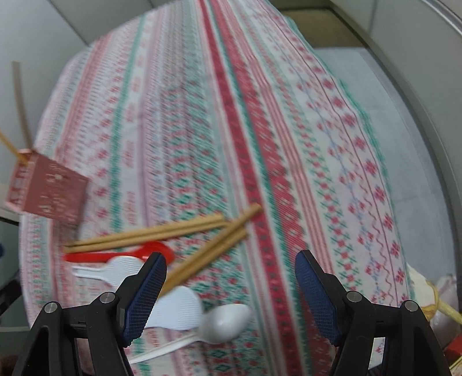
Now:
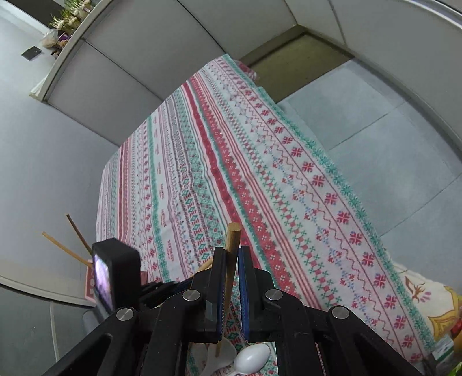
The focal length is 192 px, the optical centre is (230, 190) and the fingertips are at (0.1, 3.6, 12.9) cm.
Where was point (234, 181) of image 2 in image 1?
[242, 88]
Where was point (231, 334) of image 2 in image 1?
[196, 285]
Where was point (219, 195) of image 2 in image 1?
[218, 98]
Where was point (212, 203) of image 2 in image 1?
[206, 105]
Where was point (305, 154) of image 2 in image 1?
[337, 91]
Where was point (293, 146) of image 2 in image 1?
[326, 79]
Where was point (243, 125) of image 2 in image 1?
[264, 40]
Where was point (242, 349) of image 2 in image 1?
[212, 308]
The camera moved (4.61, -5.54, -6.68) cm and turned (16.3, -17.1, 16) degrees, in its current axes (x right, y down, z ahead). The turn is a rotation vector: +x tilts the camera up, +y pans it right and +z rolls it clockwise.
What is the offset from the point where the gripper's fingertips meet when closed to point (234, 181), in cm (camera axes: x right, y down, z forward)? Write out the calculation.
In image 1: (242, 88)
Lens distortion: noticeable, but triangulation still works here
Without the rotation = (242, 88) rotated by (-16.3, 17.1, -16) degrees = (277, 140)
Disparity in x = 277 - 234 = 43 px
Pixels from centre = 277 - 230 = 47 px
Depth = (focal length * move right - pixels from centre * move ahead) / disparity = (192 * 4.61 - 47 * (-6.68)) / 43 = (885.12 - (-313.96)) / 43 = 1199.08 / 43 = 27.9 cm
Right of the camera = (x - centre x) * depth / focal length = (234 - 230) * 27.9 / 192 = 0.6 cm
Down from the camera = (y - centre y) * depth / focal length = (181 - 190) * 27.9 / 192 = -1.3 cm
Offset = (right, down, depth) - fingertips = (0.6, -1.3, 27.9) - (0.1, 3.6, 12.9) = (0.5, -4.9, 15.0) cm
Would the fingertips close on that exact spot? no
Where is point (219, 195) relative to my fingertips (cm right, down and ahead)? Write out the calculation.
In image 1: (218, 98)
Lens distortion: too large to triangulate
Depth by eye ~ 29.2 cm
Right of the camera = (x - centre x) * depth / focal length = (219 - 230) * 29.2 / 192 = -1.7 cm
Down from the camera = (y - centre y) * depth / focal length = (195 - 190) * 29.2 / 192 = 0.8 cm
Offset = (right, down, depth) - fingertips = (-1.7, 0.8, 29.2) - (0.1, 3.6, 12.9) = (-1.8, -2.8, 16.3) cm
Would the fingertips close on that exact spot? no
